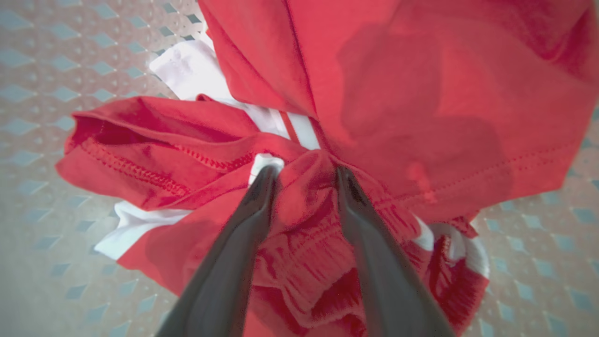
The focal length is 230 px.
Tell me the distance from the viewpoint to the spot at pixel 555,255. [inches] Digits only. 3.9
